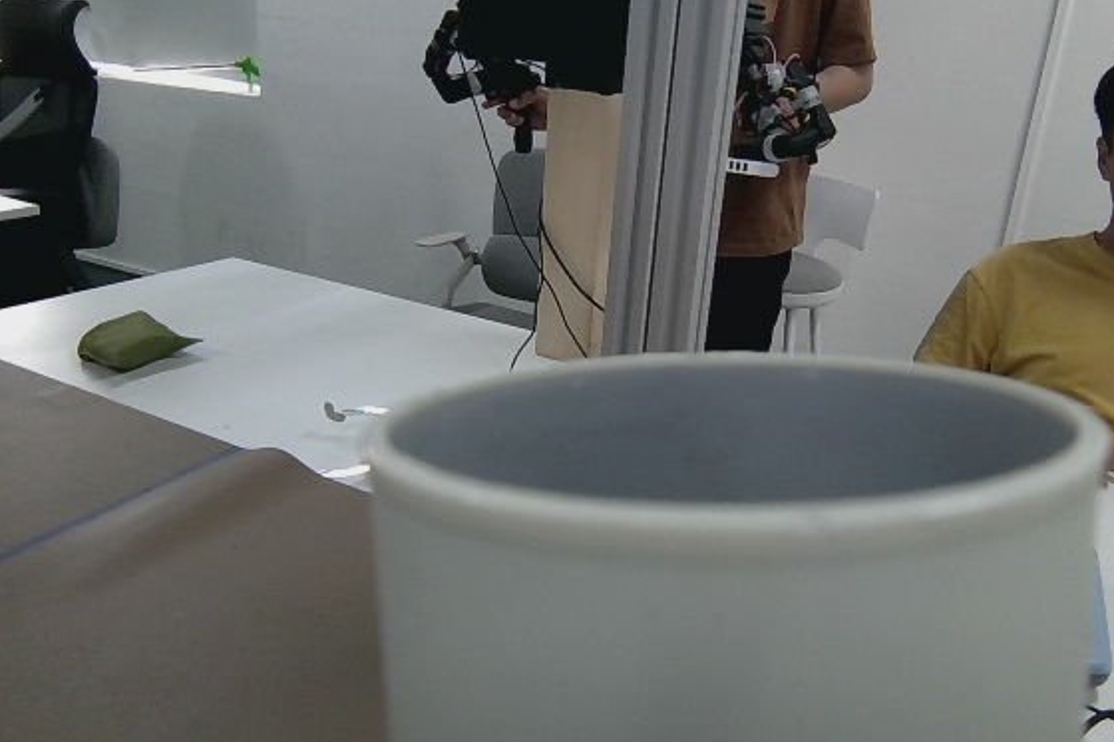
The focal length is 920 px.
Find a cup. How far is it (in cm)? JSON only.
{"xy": [693, 585], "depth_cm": 10.0}
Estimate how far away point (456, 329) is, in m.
1.480
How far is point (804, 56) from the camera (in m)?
1.647
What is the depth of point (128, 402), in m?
1.131
